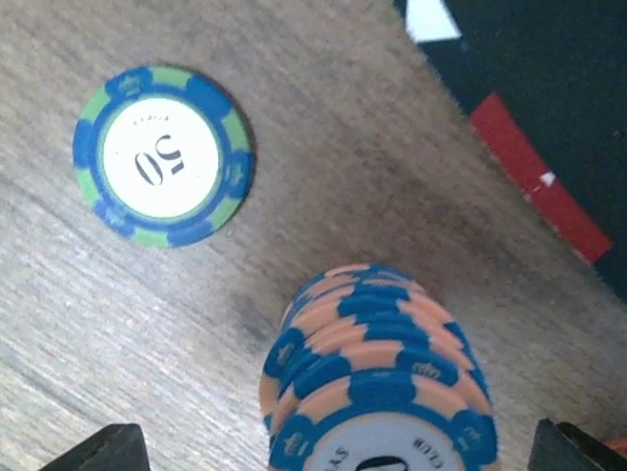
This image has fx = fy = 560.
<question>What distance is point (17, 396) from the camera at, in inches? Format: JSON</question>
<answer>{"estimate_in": 5.6}</answer>
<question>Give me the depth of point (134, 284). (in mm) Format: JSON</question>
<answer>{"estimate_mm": 135}</answer>
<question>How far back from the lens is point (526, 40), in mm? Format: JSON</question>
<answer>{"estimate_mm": 116}</answer>
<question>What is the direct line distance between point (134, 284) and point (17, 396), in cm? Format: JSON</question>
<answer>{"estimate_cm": 4.5}</answer>
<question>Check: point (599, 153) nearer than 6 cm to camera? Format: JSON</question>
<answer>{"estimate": false}</answer>
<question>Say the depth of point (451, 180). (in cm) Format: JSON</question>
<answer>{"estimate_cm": 12.5}</answer>
